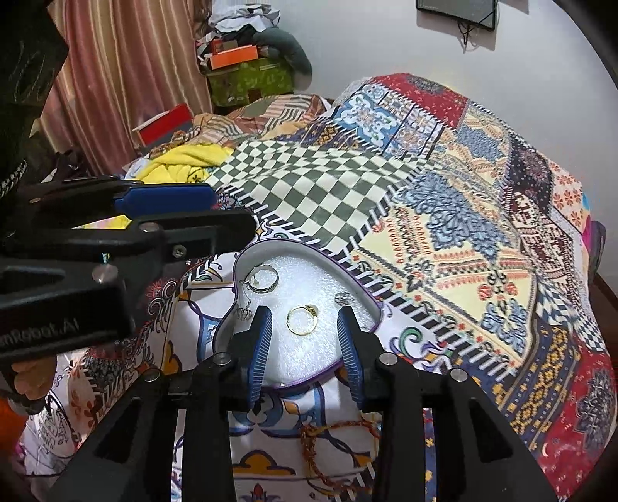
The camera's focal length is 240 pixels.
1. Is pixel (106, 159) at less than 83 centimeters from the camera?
No
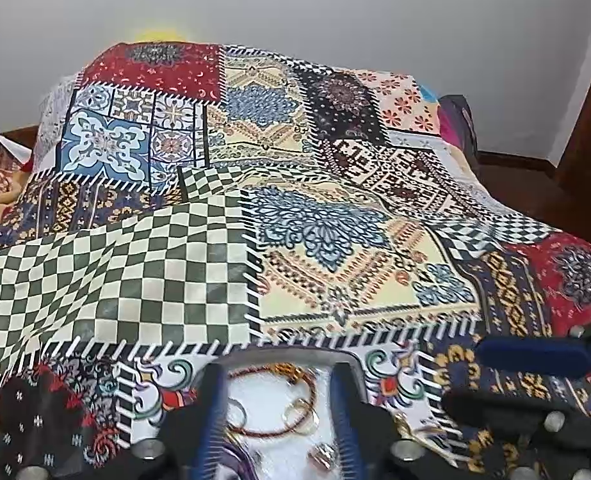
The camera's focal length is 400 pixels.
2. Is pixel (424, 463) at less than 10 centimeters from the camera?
Yes
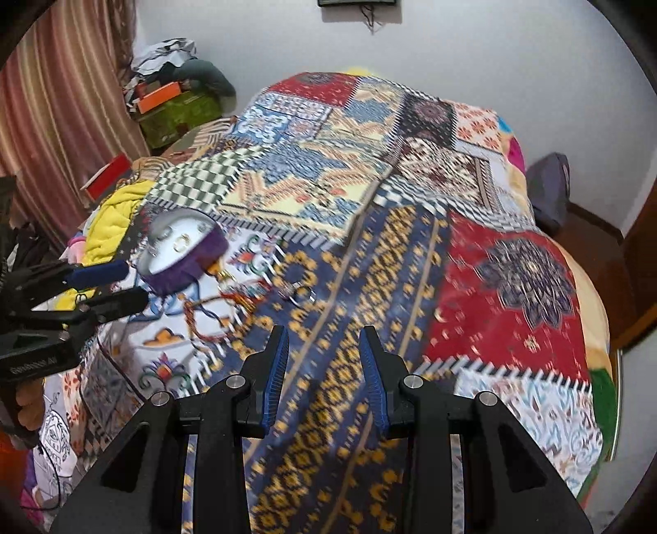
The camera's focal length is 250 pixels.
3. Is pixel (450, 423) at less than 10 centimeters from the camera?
Yes
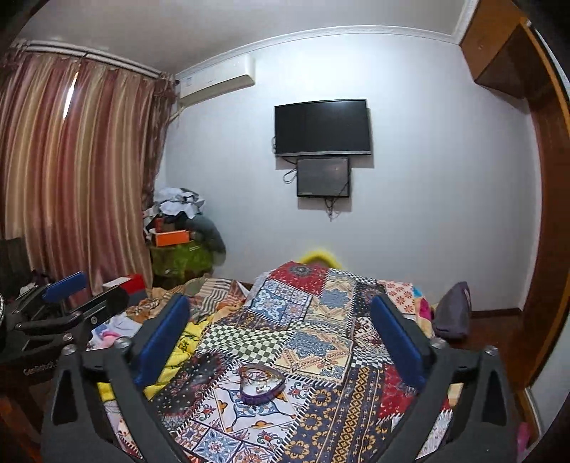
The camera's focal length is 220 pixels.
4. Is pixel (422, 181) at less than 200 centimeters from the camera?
Yes
